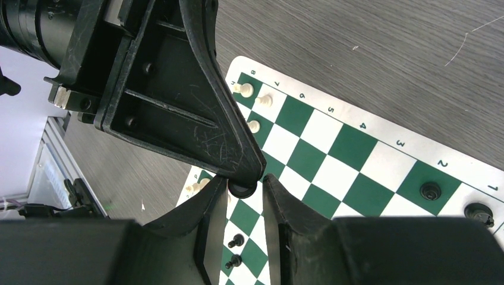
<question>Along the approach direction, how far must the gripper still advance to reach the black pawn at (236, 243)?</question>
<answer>37 millimeters</answer>
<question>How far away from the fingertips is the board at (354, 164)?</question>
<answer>159 millimeters</answer>
